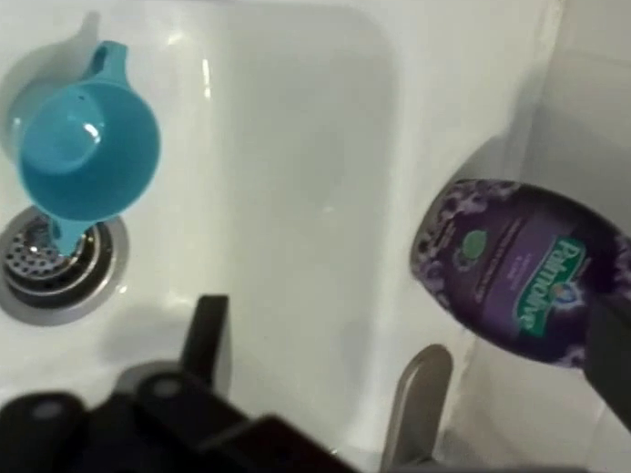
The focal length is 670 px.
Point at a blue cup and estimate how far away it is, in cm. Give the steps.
Pixel: (86, 133)
Edge pixels: (22, 183), (151, 112)
Apparent span = sqrt((151 - 22)**2 + (183 - 112)**2) = 147 px
Real span ~ 9.7 cm
Distance = focal length * real span / apparent span = 670 * 9.7 / 147 = 44.2 cm
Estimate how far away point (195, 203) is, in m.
0.56
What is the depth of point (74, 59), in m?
0.45
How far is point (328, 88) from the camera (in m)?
0.40
